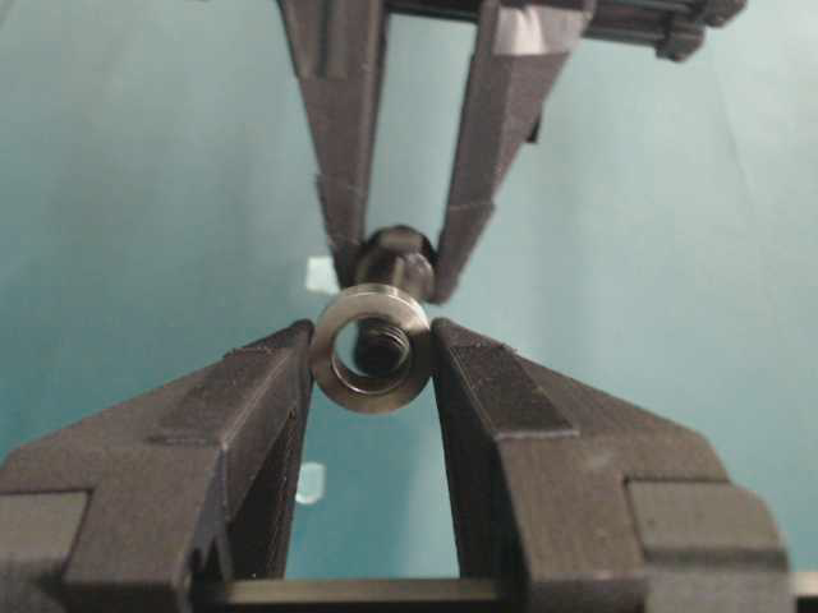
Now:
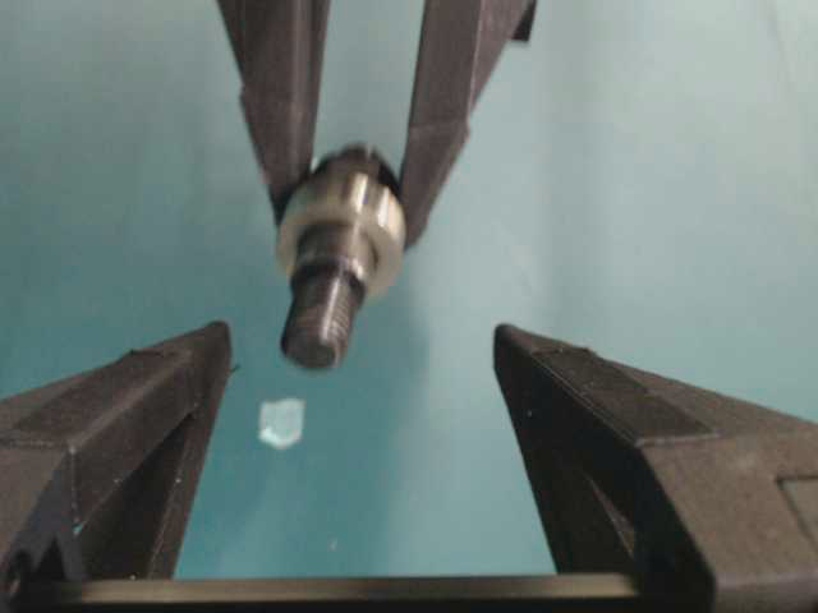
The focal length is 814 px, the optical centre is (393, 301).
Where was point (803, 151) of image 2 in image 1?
[767, 251]
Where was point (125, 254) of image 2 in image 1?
[184, 324]
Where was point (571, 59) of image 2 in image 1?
[564, 171]
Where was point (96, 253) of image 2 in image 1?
[159, 322]
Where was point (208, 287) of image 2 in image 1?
hidden
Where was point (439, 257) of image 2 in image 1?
hidden
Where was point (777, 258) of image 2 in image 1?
[749, 341]
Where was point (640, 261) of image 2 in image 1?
[629, 340]
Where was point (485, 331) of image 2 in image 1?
hidden
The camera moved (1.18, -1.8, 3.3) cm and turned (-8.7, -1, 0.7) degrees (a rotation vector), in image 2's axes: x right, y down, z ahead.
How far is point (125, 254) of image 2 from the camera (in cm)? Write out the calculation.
In image 1: (184, 324)
Lens distortion: small
Corrected for the turn = (184, 324) rotated by (8.7, 1, -0.7) degrees = (197, 203)
Shift in x = 197 - 125 = 72 px
Pixels from centre = 197 - 393 = -196 px
Depth = (focal length × move right - pixels from centre × move ahead) / shift = (814 × 1.18 - (-196) × 3.3) / 72 = (960.52 - (-646.8)) / 72 = 1607.32 / 72 = 22.3 cm
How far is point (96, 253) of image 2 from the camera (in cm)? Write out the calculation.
In image 1: (159, 322)
Lens distortion: small
Corrected for the turn = (159, 322) rotated by (8.7, 1, -0.7) degrees = (172, 201)
Shift in x = 172 - 96 = 76 px
Pixels from centre = 172 - 393 = -221 px
Depth = (focal length × move right - pixels from centre × move ahead) / shift = (814 × 1.18 - (-221) × 3.3) / 76 = (960.52 - (-729.3)) / 76 = 1689.82 / 76 = 22.2 cm
